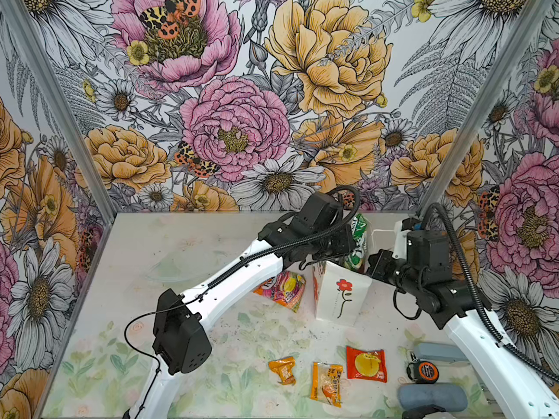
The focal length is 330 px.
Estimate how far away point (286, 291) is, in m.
0.98
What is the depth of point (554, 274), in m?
0.74
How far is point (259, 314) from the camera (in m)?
0.97
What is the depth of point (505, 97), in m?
0.88
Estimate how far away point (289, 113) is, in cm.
97.2
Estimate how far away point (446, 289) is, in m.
0.53
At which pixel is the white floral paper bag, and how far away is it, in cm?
(339, 291), 82.0 cm
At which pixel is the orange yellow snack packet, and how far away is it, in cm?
(326, 379), 83.6 cm
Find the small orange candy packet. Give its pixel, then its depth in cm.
(283, 367), 85.5 cm
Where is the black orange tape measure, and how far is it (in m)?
(423, 372), 0.834 m
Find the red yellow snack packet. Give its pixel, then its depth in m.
(370, 365), 0.863 m
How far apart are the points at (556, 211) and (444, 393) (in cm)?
49.1
